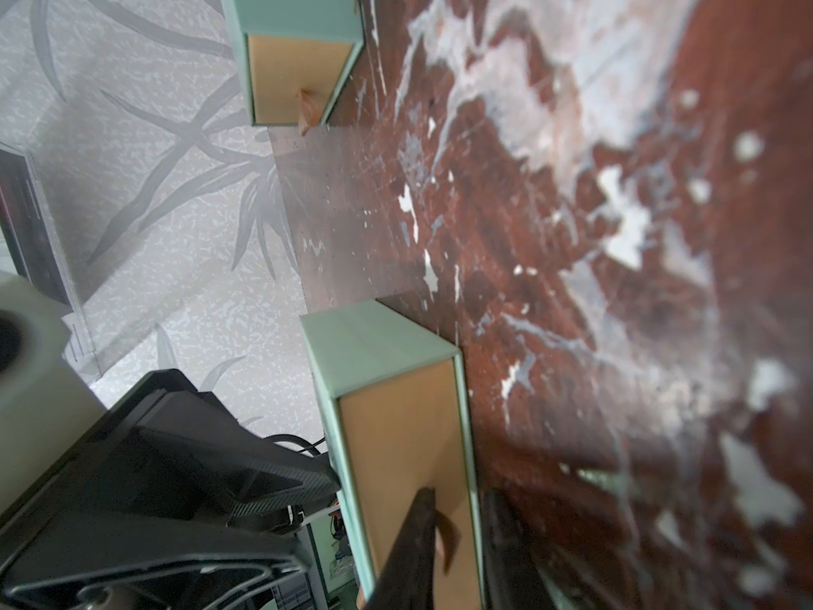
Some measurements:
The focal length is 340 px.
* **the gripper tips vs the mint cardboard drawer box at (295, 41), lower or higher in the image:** lower
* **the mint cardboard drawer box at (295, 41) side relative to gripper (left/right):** left
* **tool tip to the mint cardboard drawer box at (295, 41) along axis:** 64 mm
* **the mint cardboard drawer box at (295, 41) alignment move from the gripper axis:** 50 mm left and 109 mm up
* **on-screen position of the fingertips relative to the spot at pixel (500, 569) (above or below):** above
